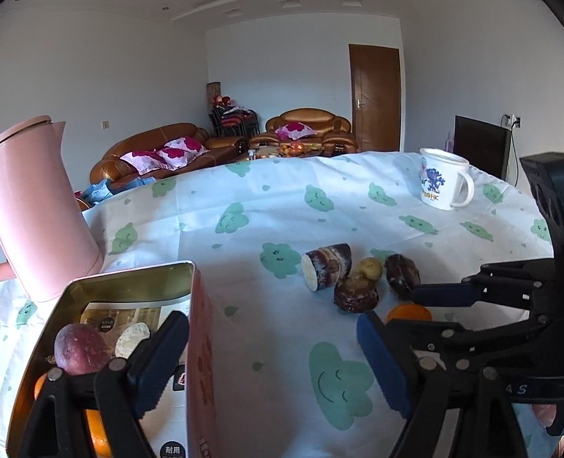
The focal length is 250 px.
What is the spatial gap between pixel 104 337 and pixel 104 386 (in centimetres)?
17.5

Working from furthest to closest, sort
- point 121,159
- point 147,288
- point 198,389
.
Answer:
point 121,159, point 147,288, point 198,389

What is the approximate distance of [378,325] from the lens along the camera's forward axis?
0.092 metres

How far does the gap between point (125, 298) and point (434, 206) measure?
19.16 inches

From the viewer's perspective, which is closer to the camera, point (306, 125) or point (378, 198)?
point (378, 198)

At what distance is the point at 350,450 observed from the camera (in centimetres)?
9.5

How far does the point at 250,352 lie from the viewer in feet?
0.550

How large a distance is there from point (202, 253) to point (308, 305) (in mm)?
151

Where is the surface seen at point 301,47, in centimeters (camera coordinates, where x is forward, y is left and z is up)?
(336.7, -37.2, 316.0)

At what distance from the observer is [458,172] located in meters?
0.331

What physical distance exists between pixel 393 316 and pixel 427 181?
321 mm

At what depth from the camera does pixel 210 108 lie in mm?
4068

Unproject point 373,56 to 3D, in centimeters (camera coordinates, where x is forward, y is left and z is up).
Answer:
(320.5, -159.2, 299.5)

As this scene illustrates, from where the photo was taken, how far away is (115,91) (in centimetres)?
206.6

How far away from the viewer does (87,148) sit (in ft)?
6.141

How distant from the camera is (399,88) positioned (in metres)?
3.375

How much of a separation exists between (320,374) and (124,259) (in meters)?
0.280

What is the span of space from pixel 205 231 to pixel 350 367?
26.7 centimetres

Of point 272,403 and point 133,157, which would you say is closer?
point 272,403

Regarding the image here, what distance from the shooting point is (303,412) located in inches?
4.83

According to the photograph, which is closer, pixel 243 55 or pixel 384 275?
pixel 384 275

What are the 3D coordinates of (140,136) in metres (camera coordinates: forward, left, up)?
(2.416, 1.668, 1.148)

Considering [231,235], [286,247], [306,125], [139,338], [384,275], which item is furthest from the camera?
[306,125]
